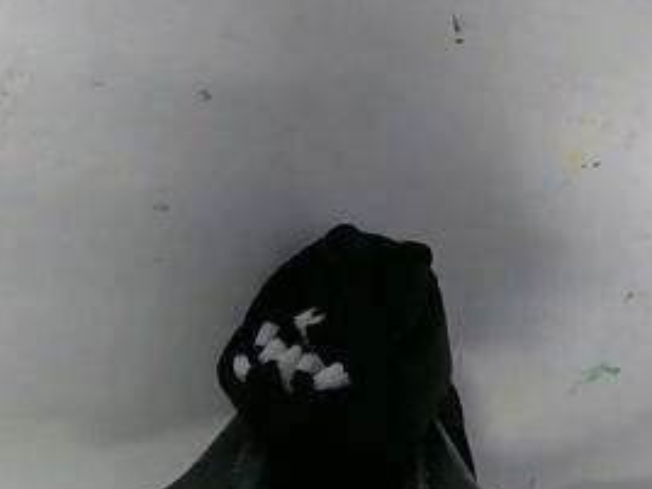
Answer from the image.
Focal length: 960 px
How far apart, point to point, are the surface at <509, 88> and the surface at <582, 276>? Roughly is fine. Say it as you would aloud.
four centimetres
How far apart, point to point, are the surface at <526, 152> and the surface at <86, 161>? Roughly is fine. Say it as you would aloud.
seven centimetres
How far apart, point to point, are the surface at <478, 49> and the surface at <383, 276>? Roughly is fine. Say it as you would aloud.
three centimetres
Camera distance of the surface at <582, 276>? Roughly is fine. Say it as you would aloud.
seventeen centimetres
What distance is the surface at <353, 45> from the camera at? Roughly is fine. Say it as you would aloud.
thirteen centimetres
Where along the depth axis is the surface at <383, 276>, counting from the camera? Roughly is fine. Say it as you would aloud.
thirteen centimetres
